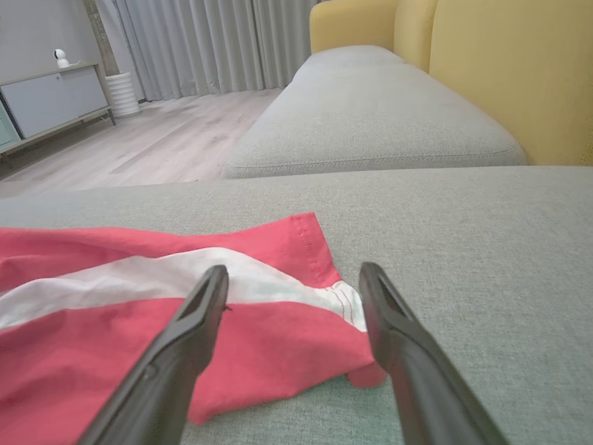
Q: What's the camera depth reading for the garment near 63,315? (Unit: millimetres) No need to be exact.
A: 183 millimeters
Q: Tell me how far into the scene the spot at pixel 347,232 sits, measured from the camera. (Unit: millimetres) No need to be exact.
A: 274 millimeters
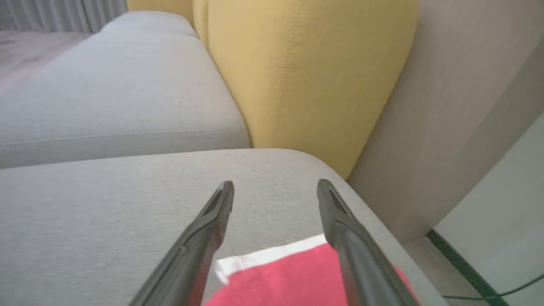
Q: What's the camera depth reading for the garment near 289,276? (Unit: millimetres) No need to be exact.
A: 188 millimeters
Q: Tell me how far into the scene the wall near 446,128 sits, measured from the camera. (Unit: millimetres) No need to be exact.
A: 413 millimeters
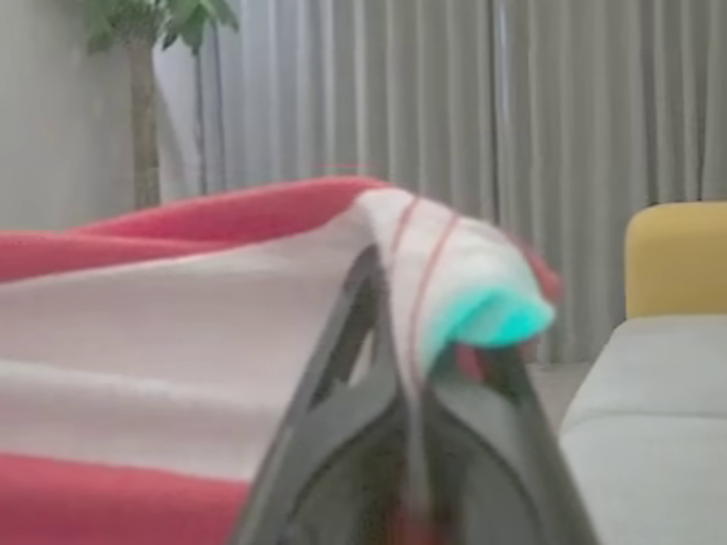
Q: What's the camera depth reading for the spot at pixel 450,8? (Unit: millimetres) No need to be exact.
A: 3799 millimeters
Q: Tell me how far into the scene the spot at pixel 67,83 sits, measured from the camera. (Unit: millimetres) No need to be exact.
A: 3447 millimeters
